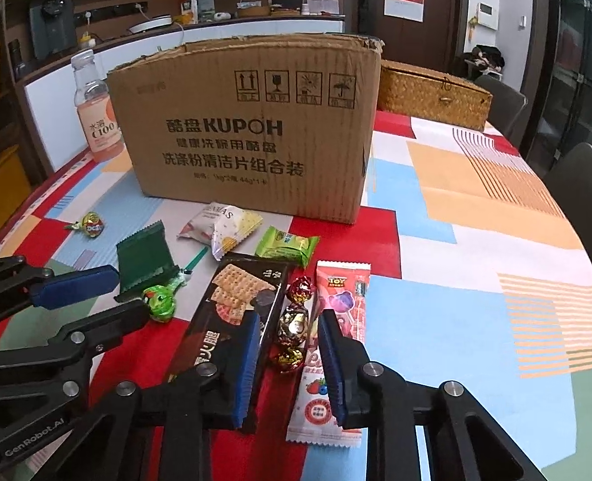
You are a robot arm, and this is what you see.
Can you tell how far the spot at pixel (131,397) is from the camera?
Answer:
Approximately 5.7 cm.
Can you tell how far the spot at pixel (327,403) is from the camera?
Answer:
Approximately 12.6 cm.
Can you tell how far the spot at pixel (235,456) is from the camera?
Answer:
Approximately 11.2 cm.
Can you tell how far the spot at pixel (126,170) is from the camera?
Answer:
Approximately 33.1 cm.
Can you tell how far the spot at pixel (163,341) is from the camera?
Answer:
Approximately 16.1 cm.
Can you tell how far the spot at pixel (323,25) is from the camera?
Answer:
Approximately 145.3 cm.
